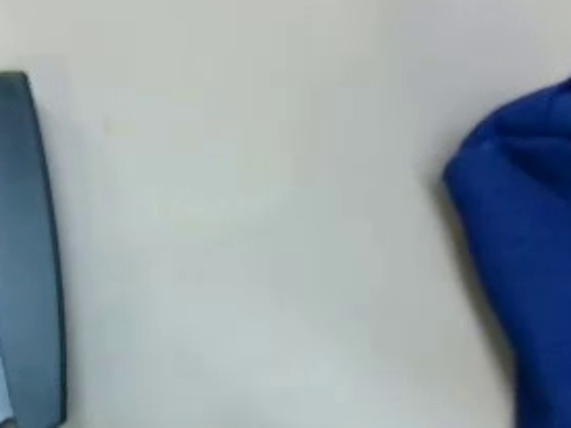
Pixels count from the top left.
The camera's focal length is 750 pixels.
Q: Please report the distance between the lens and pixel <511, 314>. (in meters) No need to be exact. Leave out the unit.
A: 0.26
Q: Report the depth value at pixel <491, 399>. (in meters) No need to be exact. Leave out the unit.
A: 0.27
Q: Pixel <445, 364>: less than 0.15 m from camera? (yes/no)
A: no
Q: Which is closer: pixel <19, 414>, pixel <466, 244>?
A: pixel <19, 414>
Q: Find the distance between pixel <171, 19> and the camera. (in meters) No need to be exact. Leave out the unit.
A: 0.27
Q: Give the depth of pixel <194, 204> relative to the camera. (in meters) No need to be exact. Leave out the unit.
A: 0.26
